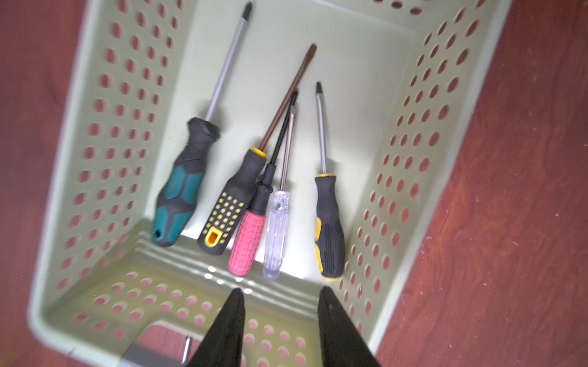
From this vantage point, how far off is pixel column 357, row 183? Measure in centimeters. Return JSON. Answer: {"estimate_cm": 20.4}
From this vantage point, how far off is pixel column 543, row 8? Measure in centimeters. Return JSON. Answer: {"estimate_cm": 18.6}
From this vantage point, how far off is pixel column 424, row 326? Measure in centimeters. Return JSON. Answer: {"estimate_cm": 22.2}
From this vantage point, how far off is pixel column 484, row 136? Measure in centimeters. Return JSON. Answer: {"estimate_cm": 19.9}
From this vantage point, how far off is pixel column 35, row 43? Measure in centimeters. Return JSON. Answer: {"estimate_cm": 19.5}
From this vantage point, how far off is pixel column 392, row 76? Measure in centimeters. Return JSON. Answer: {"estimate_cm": 19.2}
